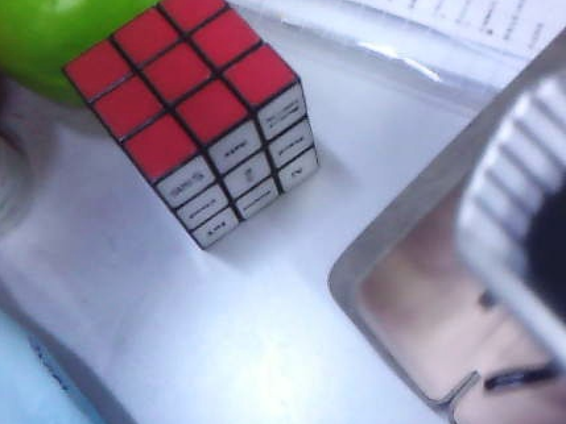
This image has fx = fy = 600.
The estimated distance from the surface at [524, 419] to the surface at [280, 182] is 0.12 metres.
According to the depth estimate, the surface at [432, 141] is 0.23 metres from the camera.
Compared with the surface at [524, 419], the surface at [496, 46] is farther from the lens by 0.08 metres.
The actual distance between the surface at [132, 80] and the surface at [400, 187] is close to 0.10 metres.
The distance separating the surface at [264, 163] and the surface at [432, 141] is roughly 0.07 metres.
